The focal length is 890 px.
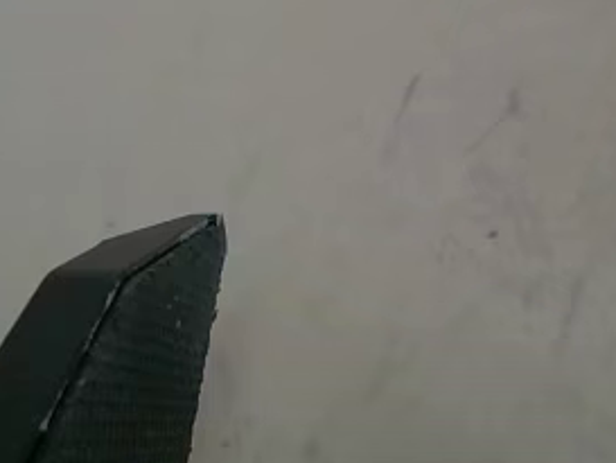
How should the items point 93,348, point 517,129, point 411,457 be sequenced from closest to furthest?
point 93,348
point 411,457
point 517,129

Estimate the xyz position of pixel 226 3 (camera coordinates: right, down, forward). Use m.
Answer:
(-0.020, -0.057, 0.224)

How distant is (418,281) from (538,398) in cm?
2.9

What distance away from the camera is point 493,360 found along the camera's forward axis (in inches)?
4.97

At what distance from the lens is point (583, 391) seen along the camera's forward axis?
12.0 centimetres

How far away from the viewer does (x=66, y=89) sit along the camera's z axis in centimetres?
19.6

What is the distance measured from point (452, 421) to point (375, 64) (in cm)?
9.7

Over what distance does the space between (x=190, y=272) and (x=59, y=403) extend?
1.31 inches

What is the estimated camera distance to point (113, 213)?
161mm

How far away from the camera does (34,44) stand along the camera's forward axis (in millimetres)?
215

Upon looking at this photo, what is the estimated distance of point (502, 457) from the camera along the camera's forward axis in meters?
0.114

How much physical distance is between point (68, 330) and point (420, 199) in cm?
9.1

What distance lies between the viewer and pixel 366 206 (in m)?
0.156

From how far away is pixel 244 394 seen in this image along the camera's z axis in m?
0.127

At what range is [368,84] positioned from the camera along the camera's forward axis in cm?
18.7

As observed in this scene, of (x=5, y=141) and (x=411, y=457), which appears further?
(x=5, y=141)

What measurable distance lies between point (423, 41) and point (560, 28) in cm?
3.3

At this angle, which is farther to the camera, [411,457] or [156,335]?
[411,457]

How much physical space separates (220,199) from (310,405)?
50 millimetres

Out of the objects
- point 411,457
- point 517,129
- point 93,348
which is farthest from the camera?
point 517,129

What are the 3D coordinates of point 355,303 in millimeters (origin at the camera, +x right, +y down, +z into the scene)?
(8, 11, 138)

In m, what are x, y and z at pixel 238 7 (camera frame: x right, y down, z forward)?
(-0.017, -0.056, 0.221)

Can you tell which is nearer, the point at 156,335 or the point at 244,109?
the point at 156,335
